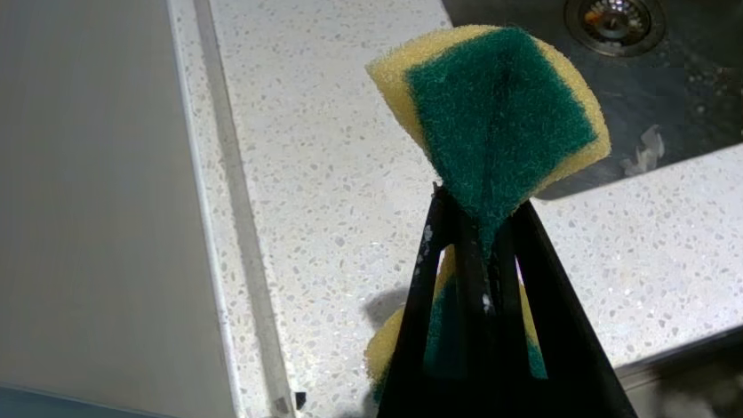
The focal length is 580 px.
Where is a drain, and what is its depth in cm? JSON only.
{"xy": [616, 15], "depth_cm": 65.4}
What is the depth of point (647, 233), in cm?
29.2
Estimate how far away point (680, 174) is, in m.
0.309
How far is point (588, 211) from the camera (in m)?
0.299
